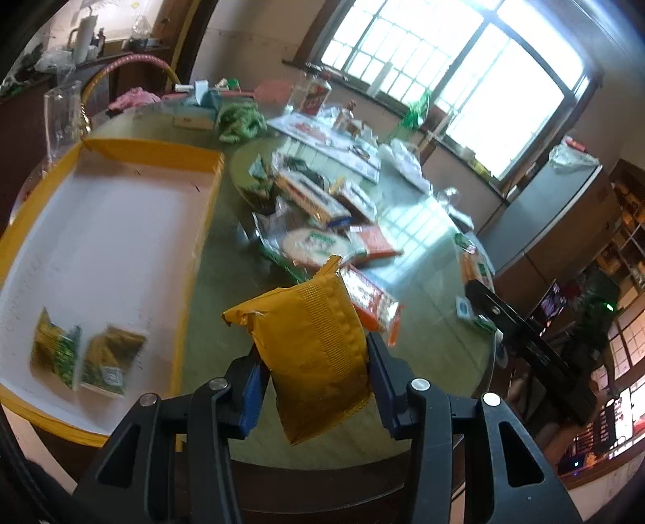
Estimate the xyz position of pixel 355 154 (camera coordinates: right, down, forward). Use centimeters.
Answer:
(9.4, -31.4, 60.2)

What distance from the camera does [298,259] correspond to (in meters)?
0.236

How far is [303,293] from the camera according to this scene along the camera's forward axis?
0.100m

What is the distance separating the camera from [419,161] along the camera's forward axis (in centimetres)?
76.8

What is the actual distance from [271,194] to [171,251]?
14.2 centimetres

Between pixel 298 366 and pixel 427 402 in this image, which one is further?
pixel 298 366

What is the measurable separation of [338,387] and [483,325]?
437 mm

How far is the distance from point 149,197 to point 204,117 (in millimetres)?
233

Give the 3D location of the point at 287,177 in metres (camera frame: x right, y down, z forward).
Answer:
(-0.043, -0.125, 0.306)

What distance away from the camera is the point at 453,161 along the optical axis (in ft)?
4.441

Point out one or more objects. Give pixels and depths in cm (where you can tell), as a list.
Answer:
- shallow yellow-rimmed tray [101, 242]
- glass tabletop [423, 282]
- yellow snack packet [311, 351]: 9.7 cm
- red-and-white snack packet [373, 300]: 26.9 cm

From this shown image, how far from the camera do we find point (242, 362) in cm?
9.0

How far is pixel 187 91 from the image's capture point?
48.6 cm

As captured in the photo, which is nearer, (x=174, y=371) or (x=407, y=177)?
(x=174, y=371)

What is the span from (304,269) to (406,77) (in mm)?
1725

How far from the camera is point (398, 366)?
0.087 m

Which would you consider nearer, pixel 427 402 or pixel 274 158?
pixel 427 402

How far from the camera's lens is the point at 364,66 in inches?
47.73
